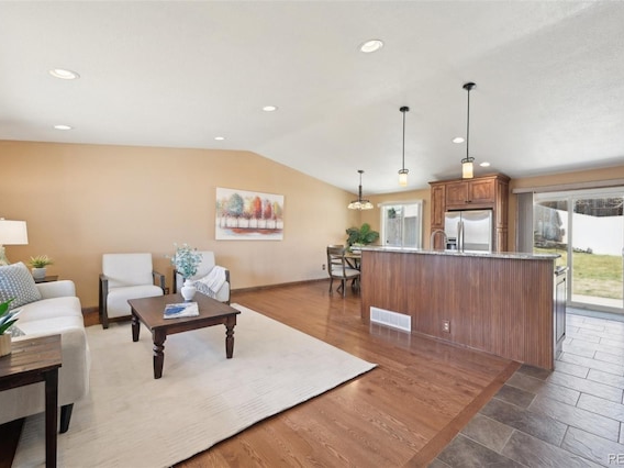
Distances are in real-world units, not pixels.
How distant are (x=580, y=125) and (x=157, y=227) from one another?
20.1 feet

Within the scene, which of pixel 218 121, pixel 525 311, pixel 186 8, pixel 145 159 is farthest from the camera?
pixel 145 159

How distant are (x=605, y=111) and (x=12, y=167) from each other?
7.17m

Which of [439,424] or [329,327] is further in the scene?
[329,327]

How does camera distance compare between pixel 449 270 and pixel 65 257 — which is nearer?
pixel 449 270

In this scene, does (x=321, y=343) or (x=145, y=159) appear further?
(x=145, y=159)

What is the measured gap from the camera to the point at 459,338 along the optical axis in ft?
10.4

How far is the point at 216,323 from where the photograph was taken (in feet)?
9.27

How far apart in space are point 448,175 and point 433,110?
2476 millimetres

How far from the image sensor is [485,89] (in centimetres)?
293

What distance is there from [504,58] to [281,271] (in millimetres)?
5257

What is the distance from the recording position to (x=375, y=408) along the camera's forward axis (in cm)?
206

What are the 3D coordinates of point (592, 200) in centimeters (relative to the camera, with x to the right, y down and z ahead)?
(461, -55, 459)

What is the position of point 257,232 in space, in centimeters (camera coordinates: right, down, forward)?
(-110, -3, 615)

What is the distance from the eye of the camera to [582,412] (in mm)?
1931

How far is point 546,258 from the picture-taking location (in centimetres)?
259

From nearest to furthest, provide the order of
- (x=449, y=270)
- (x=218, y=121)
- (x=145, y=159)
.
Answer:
(x=449, y=270), (x=218, y=121), (x=145, y=159)

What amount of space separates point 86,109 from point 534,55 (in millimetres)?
4314

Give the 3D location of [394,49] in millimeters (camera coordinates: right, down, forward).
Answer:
(691, -1520, 2399)

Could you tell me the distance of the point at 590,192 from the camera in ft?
14.9

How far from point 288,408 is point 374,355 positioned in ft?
3.90

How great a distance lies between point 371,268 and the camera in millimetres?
4069

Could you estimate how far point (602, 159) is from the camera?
415 cm
